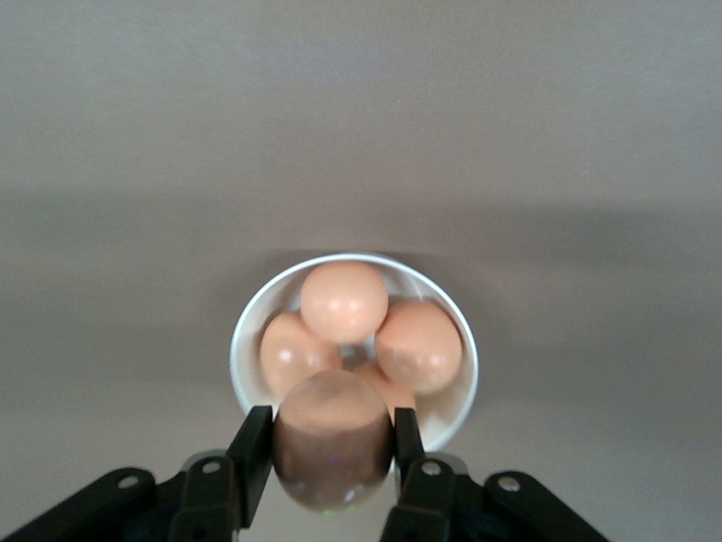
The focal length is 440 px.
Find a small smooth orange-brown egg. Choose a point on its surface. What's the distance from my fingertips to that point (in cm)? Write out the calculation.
Where the fingertips would meet: at (335, 431), depth ≈ 16.4 cm
Small smooth orange-brown egg: at (332, 426), depth ≈ 14.2 cm
Ahead = object depth − fingertip depth = 14.2 − 16.4 = -2.2 cm
Right of the fingertips ≈ 0.0 cm
Down from the fingertips ≈ -1.0 cm
Straight-line distance = √(ahead² + right² + down²) = √((-2.2)² + 0.0² + (-1.0)²) = 2.4 cm
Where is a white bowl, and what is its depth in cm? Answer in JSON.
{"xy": [442, 411], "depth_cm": 22.4}
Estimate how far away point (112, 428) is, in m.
0.29
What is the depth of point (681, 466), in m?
0.27
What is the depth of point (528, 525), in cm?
9.4
